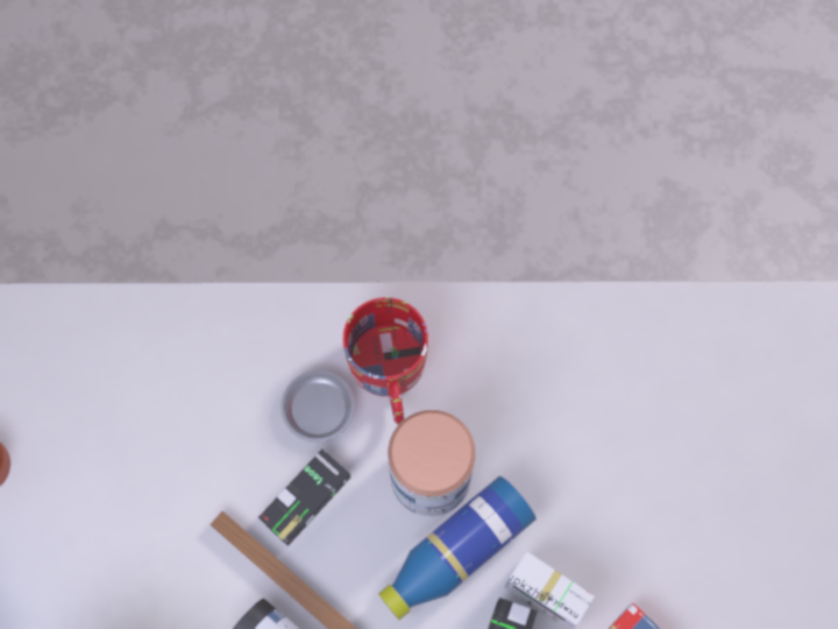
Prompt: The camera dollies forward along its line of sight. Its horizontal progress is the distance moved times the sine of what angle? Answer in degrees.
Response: 18 deg

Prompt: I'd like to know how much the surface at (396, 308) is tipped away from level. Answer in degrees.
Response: 89 deg

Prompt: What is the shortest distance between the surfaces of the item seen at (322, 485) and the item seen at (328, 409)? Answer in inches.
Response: 0.3 inches

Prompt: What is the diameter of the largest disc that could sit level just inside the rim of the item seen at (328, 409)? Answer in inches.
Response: 2.5 inches

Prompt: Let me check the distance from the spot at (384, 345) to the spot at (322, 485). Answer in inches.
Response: 5.8 inches

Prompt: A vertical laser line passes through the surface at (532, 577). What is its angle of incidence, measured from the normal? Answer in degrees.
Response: 0 deg

